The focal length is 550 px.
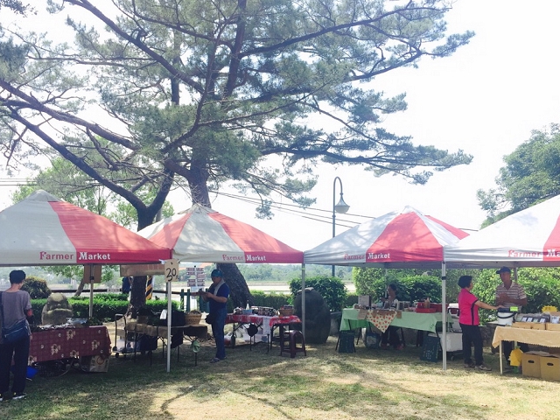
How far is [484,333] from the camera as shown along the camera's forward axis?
11.1 metres

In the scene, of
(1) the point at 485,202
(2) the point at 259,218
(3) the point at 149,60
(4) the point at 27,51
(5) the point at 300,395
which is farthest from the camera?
(1) the point at 485,202

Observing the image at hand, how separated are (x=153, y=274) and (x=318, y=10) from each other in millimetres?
6967

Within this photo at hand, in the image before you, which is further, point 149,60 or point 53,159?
point 53,159

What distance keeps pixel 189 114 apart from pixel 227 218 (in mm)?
2277

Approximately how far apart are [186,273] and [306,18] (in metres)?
6.34

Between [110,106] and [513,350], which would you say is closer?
[513,350]

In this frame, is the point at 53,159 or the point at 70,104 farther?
the point at 53,159

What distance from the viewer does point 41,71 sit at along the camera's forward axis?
13.4 metres

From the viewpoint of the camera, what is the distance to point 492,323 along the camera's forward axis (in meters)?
8.84

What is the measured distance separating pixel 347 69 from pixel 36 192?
6.70 m

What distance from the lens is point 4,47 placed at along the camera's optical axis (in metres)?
9.85

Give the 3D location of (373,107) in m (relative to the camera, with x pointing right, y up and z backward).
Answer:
(2.51, 2.77, -14.67)

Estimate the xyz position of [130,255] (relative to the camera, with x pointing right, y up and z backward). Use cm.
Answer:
(-212, -64, -780)

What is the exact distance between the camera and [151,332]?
30.0 ft

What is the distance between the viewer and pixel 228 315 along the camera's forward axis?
10658 mm

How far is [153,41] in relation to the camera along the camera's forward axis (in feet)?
43.0

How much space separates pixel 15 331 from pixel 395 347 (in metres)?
7.34

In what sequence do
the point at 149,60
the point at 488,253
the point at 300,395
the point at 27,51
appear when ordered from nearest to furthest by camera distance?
the point at 300,395
the point at 488,253
the point at 27,51
the point at 149,60

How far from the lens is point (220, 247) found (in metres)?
9.67

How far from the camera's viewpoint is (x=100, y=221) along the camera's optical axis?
834cm

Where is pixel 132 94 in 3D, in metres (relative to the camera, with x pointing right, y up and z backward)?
(-3.79, 2.96, -14.10)

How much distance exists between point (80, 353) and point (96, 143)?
6470 millimetres
